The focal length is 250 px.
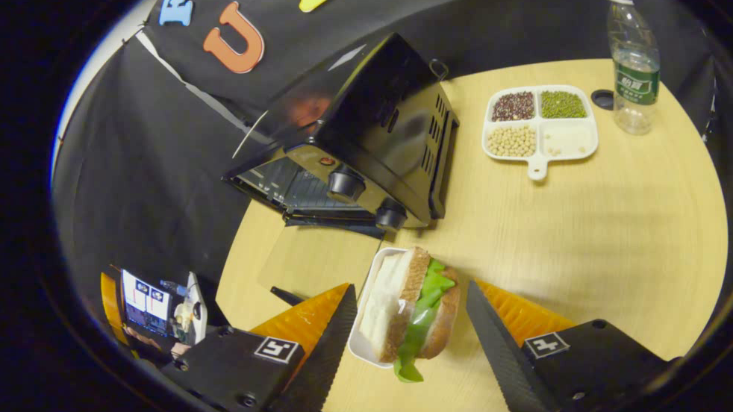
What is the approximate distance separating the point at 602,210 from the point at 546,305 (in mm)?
117

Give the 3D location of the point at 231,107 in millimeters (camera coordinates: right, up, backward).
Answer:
(-746, 559, -1031)

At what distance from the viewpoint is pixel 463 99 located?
0.35 m

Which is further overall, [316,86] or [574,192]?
[316,86]

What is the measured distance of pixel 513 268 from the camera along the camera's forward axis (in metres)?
0.19

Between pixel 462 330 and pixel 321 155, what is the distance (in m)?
0.21

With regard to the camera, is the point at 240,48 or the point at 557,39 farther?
the point at 240,48

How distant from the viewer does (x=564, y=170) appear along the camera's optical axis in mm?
191

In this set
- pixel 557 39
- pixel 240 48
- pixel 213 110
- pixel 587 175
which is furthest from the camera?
pixel 213 110

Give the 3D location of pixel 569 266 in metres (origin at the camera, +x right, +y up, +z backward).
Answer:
(0.174, -0.065, -0.150)

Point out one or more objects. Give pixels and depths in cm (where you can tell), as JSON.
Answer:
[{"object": "white tray", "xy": [364, 352]}, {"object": "sandwich", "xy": [412, 310], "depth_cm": 13.9}]

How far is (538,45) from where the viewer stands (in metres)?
0.30

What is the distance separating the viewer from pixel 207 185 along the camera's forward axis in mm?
1037

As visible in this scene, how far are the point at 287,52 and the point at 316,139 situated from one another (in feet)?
2.08

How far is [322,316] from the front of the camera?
105mm

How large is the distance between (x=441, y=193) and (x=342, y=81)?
188mm

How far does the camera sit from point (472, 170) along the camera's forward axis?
274mm

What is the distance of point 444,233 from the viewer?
25.7 centimetres
